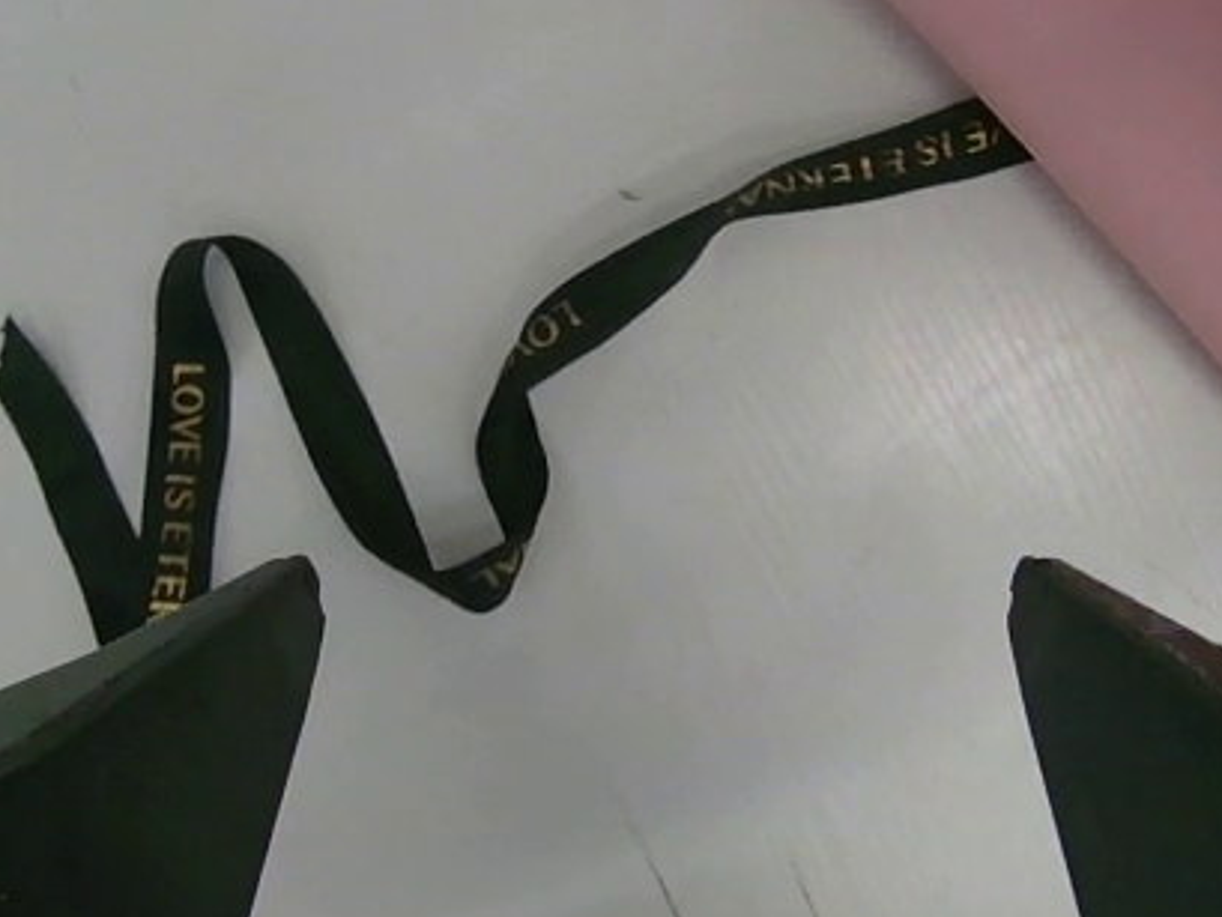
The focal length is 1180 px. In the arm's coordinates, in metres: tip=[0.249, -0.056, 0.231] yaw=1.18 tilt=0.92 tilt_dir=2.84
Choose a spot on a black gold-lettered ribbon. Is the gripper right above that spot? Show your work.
Black gold-lettered ribbon: pixel (138, 577)
Where the gripper would land: (745, 518)
Gap right in the image ≈ -0.190 m
Gap up in the image ≈ -0.020 m
Image right, in the arm's axes = (cos(yaw), sin(yaw)) = (cos(1.18), sin(1.18)) = (0.381, 0.925)
Image up, in the arm's axes = (-sin(yaw), cos(yaw)) = (-0.925, 0.381)
Move = gap right × image right + gap up × image up = -0.190 × (0.381, 0.925) + (-0.020) × (-0.925, 0.381) = (-0.054, -0.183) m
Target = tip + move = (0.249, -0.056) + (-0.054, -0.183) = (0.195, -0.239) m
Distance to move = √((-0.054)² + (-0.183)²) = 0.191 m
Lined up (within 0.02 m)? 0.191 ≥ 0.02, so no
